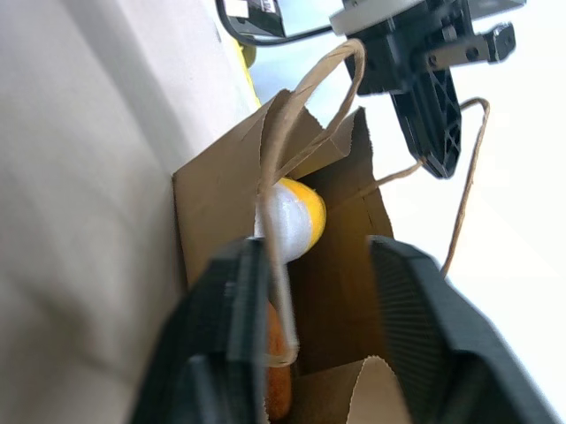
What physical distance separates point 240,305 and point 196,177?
0.09 meters

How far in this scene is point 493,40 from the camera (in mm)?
141

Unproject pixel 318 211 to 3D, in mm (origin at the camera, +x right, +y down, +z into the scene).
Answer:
(21, -1, 180)

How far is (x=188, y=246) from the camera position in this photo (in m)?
0.15

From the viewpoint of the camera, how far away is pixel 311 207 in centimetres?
17.4

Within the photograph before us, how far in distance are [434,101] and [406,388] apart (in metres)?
0.14

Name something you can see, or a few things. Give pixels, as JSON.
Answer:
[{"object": "egg toy", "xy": [292, 217]}]

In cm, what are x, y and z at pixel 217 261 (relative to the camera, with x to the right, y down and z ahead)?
(-1.3, 1.1, 7.6)

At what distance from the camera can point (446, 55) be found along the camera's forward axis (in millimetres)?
151

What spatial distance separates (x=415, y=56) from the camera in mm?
155

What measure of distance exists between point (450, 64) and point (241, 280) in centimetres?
14.0

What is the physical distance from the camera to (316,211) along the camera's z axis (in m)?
0.18

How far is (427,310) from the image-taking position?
0.214 ft

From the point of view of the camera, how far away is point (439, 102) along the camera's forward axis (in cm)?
17.4

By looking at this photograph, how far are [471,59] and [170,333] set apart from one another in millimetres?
159
